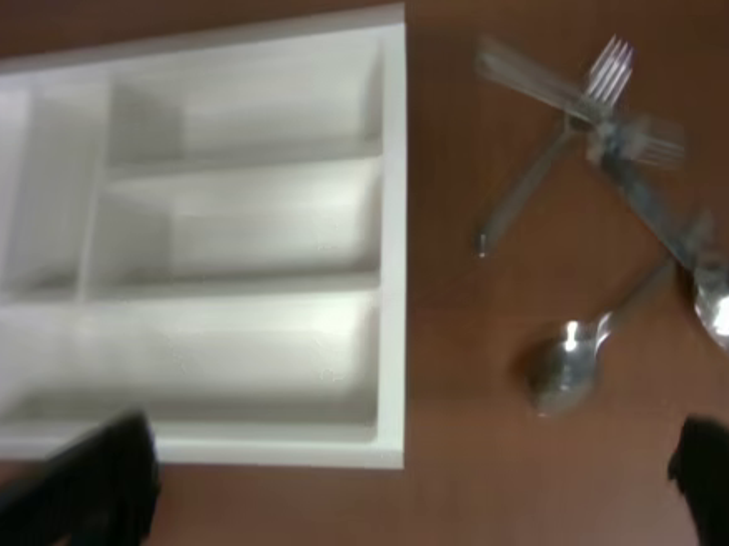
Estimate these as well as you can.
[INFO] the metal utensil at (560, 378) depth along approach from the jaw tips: 23.8 centimetres
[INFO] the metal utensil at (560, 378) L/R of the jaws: Right
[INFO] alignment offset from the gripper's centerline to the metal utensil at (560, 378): Right by 10.3 centimetres / down by 17.5 centimetres
